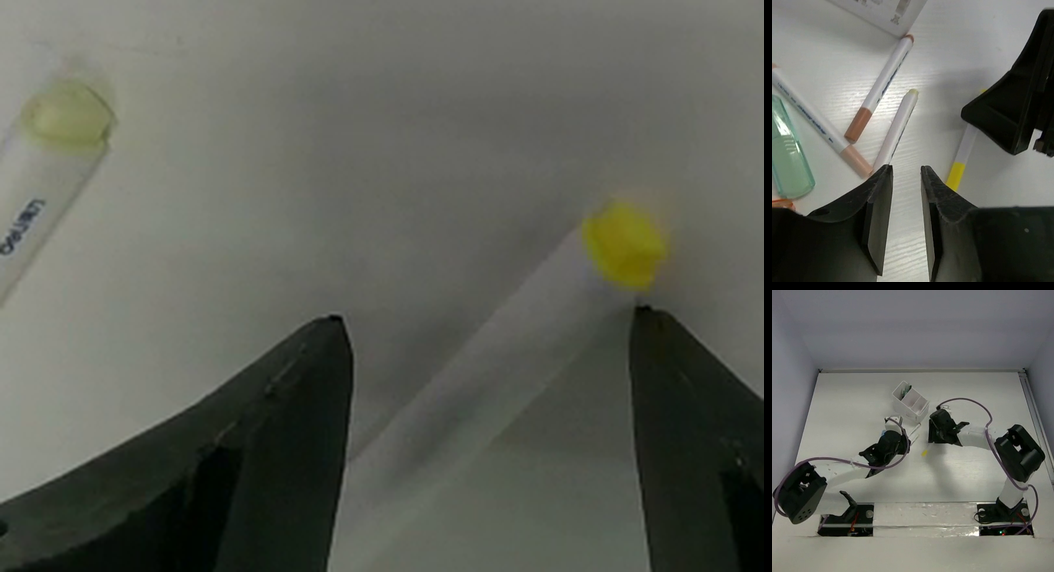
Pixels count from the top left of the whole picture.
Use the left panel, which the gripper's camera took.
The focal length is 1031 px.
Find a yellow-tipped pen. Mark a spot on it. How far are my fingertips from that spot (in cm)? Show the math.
Where the fingertips would meet: at (488, 338), depth ≈ 14.9 cm
Yellow-tipped pen: at (598, 264), depth ≈ 15.0 cm
Forward = object depth − fingertip depth = 15.0 − 14.9 = 0.1 cm
Right of the fingertips ≈ 1.6 cm
Down from the fingertips ≈ -1.1 cm
Distance = √(forward² + right² + down²) = √(0.1² + 1.6² + (-1.1)²) = 1.9 cm
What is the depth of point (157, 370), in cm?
17.1
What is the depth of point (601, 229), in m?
0.149
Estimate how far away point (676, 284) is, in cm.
14.9
